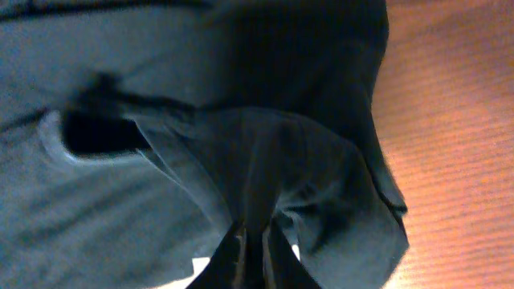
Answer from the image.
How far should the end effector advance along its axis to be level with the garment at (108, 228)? 4.2 cm
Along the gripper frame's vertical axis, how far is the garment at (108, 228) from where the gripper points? down: 3.5 cm
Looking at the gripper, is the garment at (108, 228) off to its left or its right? left
